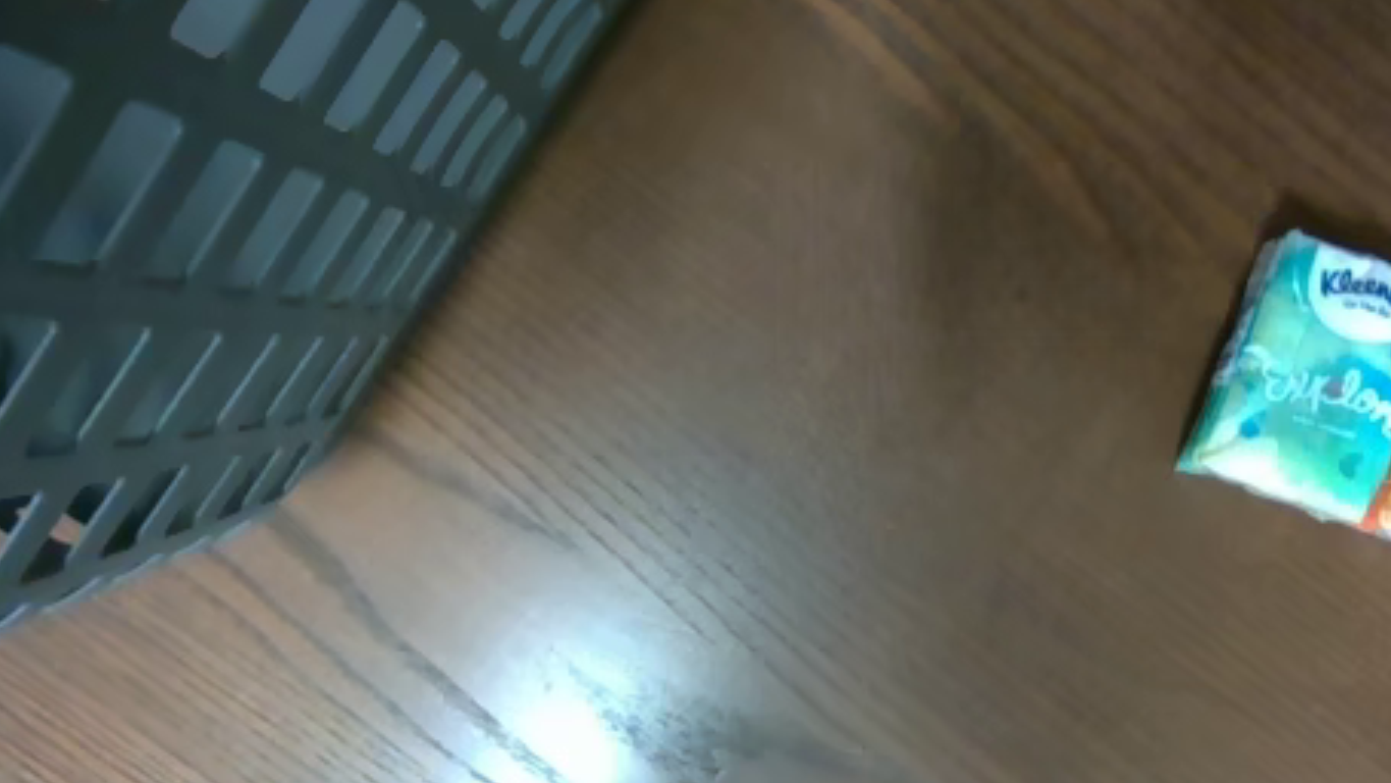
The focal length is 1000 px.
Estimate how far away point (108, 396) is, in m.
0.180
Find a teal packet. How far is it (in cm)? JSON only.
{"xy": [1346, 319], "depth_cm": 28.1}
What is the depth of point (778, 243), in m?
0.315
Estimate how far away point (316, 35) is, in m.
0.168
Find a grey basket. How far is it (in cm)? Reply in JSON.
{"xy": [148, 169], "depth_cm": 15.2}
